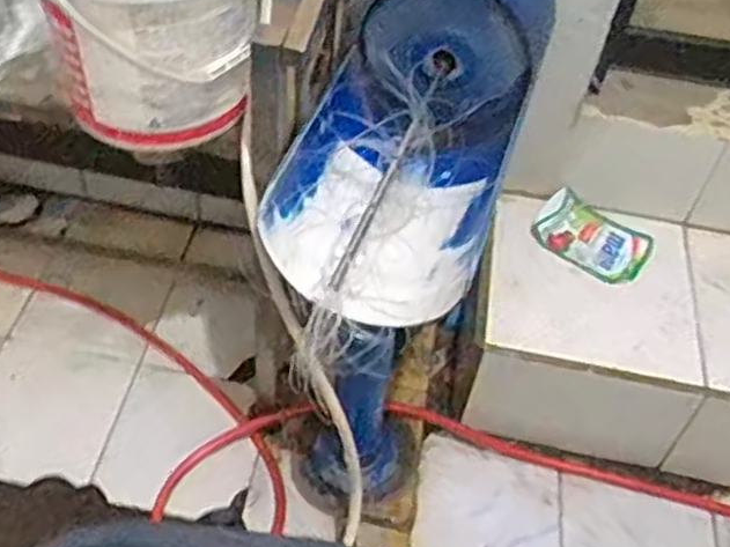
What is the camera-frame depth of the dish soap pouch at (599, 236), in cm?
164.7
